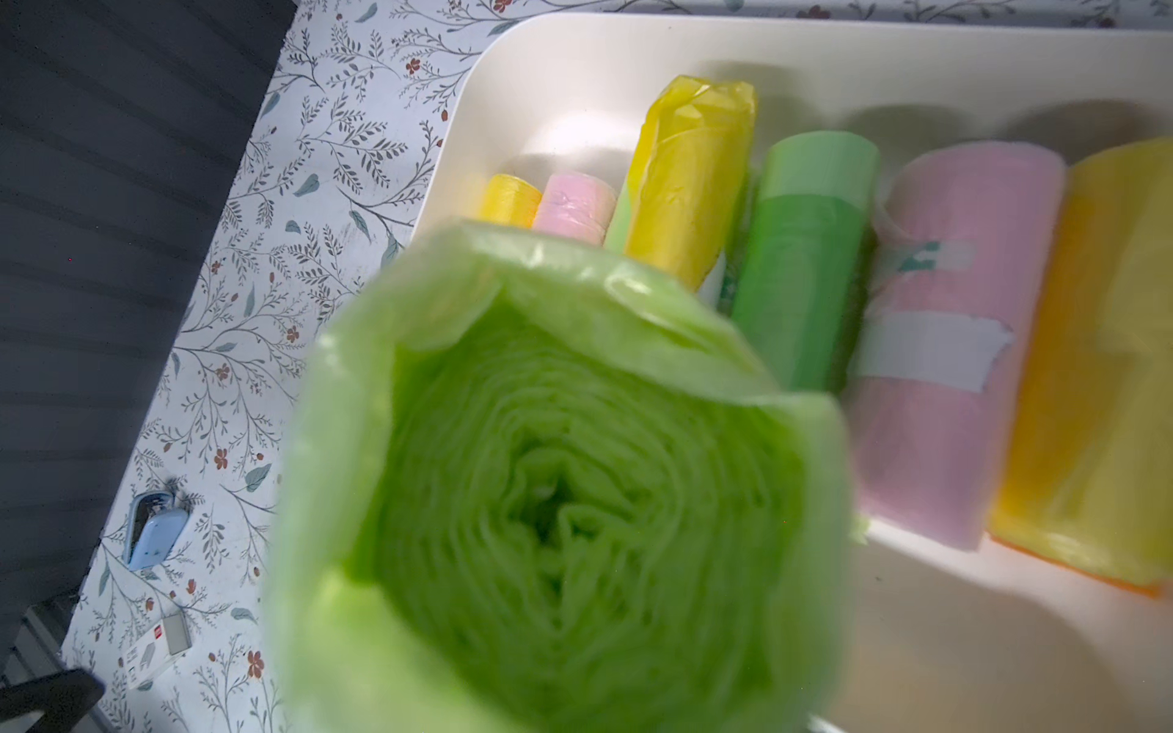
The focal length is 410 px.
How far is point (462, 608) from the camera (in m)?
0.050
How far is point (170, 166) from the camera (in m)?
0.430
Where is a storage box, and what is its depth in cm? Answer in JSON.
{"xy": [991, 642], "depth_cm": 18.4}
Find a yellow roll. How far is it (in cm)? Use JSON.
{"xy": [511, 202], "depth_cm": 25.4}
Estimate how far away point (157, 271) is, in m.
0.445
